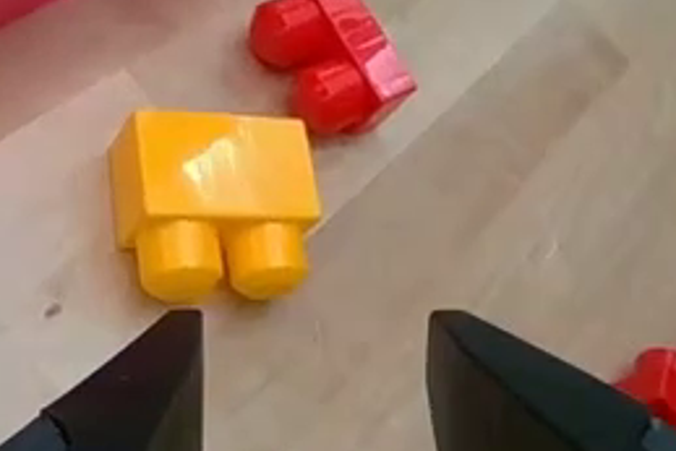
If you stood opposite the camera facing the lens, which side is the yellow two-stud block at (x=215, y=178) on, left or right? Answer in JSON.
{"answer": "right"}
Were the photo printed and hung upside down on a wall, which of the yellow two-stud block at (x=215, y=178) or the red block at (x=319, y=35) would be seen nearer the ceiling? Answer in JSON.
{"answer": "the yellow two-stud block"}
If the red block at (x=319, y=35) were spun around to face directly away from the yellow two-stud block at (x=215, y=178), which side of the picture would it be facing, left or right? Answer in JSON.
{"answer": "right"}
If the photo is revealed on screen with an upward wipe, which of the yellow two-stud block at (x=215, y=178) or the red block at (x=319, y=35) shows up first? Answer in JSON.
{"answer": "the yellow two-stud block"}
